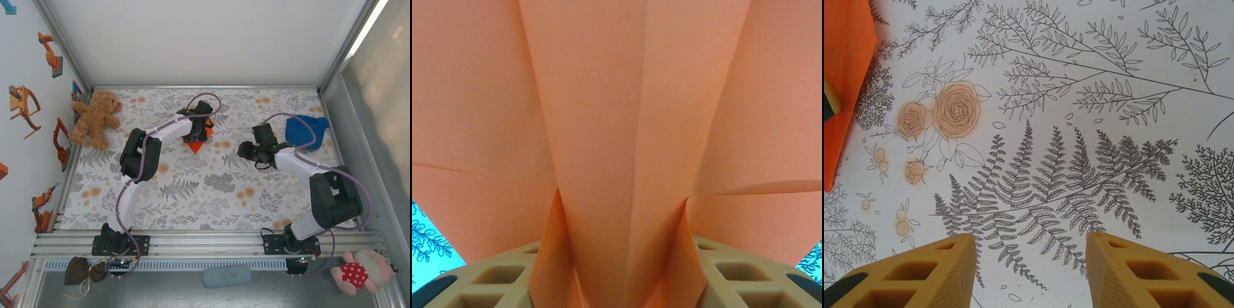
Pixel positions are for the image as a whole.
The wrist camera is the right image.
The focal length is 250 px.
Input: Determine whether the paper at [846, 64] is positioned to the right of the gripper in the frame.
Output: no
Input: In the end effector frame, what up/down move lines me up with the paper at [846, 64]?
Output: 4.6 cm up in the tool frame.
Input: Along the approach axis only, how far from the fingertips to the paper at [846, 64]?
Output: 15.2 cm.
